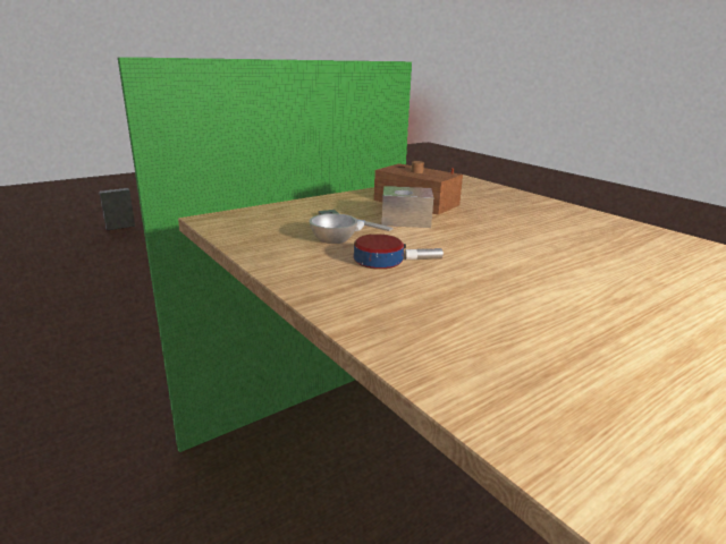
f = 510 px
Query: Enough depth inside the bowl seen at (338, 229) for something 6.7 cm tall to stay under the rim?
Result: Nope.
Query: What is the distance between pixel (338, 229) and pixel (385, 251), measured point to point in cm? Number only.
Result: 12.7
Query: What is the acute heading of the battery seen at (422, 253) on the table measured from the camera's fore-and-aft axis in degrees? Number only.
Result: 80
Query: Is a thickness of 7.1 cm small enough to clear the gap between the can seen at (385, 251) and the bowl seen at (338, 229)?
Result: Nope.
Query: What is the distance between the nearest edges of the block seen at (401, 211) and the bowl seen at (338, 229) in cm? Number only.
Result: 8.3
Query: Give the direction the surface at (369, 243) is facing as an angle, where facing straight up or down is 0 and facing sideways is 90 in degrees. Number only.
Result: 2
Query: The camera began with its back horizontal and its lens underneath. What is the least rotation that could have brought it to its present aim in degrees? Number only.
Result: 66
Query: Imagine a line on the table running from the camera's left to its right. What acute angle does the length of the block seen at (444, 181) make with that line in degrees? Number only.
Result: 37
